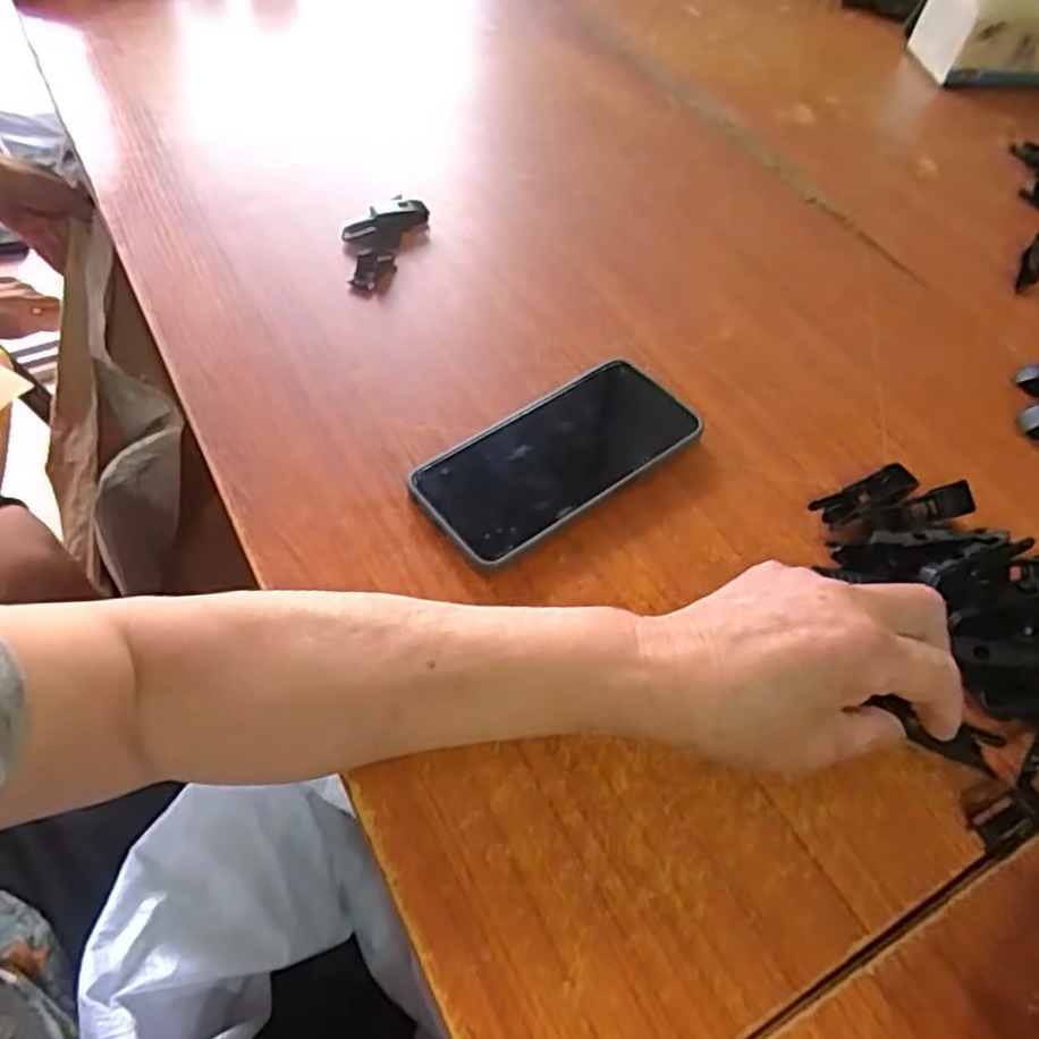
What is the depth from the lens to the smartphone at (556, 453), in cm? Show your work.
Edge pixels: (441, 530), (663, 387)
Actual span across the view ~ 14.9 cm
Span in pixels = sqrt((663 - 441)**2 + (530 - 387)**2) = 264 px
Focal length ~ 760 px
Distance = focal length * actual span / span in pixels = 760 * 14.9 / 264 = 42.9 cm
